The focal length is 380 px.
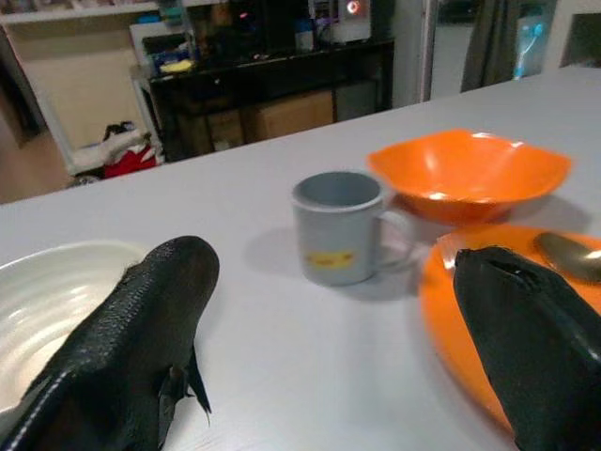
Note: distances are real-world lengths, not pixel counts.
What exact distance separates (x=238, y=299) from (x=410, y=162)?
264 mm

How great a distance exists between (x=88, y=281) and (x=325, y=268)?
19.3cm

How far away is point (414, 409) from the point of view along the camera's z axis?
22.8 centimetres

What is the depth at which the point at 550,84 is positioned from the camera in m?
0.884

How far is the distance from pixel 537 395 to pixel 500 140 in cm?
43.7

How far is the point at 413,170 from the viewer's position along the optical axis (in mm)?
453

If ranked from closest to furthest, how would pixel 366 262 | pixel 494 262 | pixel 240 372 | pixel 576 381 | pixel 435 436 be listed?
pixel 576 381 → pixel 494 262 → pixel 435 436 → pixel 240 372 → pixel 366 262

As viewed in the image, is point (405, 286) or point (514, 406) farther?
point (405, 286)

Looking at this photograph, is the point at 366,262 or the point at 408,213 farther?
the point at 408,213

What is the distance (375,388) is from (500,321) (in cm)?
18.4

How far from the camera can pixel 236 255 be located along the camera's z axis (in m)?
0.383

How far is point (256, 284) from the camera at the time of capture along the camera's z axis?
34.2 cm

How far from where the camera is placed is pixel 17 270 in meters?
0.291

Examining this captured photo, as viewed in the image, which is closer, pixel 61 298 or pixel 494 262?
pixel 494 262

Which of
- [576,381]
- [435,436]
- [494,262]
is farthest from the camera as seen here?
[435,436]

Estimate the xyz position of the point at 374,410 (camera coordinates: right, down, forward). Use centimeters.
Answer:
(4.3, 11.2, 23.1)

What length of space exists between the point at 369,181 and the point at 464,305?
0.245 metres

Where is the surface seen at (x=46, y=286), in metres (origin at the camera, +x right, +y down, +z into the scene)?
(-0.202, 0.047, 0.298)

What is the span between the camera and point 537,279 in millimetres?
75

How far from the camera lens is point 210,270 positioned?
9.7 centimetres

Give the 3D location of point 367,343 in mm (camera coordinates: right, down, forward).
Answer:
(47, 85, 275)

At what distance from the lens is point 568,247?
0.311 m

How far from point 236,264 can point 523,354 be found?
316mm
